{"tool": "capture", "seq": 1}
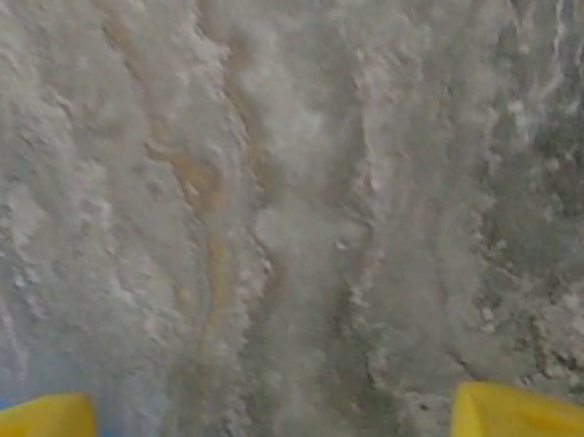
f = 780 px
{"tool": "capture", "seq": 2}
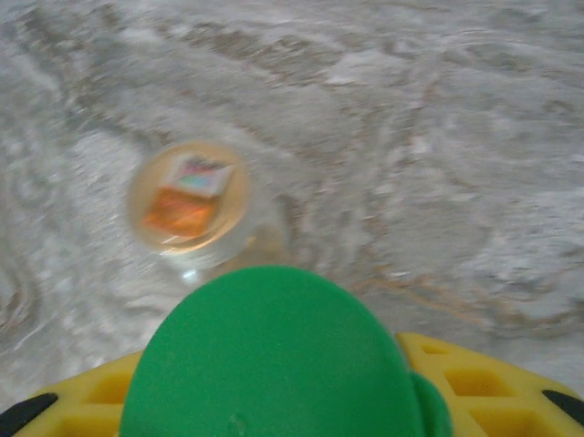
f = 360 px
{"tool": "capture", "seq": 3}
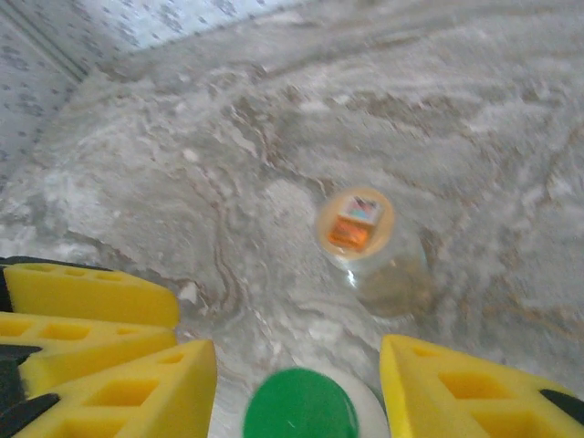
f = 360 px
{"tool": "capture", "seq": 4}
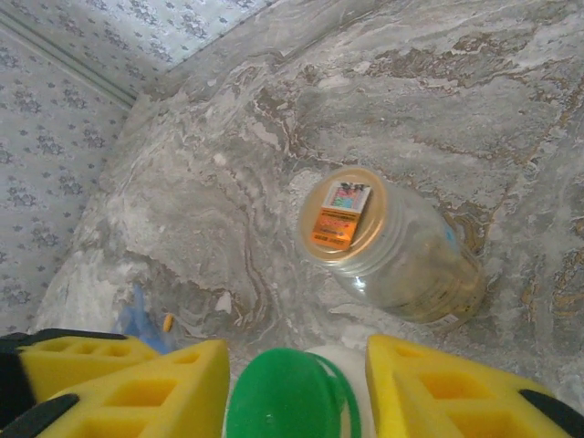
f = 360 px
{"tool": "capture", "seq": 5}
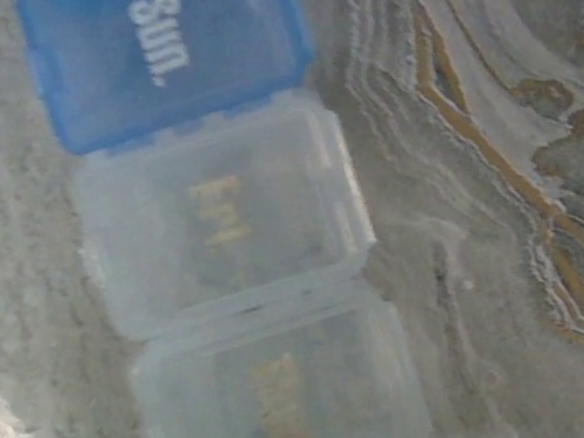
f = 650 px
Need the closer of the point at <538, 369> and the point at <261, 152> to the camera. point at <261, 152>
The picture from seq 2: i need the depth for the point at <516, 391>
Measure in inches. 2.4
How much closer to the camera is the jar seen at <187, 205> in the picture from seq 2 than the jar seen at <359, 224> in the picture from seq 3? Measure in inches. 2.3
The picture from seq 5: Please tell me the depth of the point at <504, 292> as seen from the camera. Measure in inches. 4.6
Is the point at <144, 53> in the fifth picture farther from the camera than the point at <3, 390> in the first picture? no
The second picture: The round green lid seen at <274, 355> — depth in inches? 2.2
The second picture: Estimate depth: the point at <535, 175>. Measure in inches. 7.8
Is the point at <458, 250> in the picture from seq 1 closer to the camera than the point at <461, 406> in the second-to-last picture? no
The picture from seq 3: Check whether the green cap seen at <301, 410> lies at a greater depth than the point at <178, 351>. yes
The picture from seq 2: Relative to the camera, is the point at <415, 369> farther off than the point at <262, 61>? no
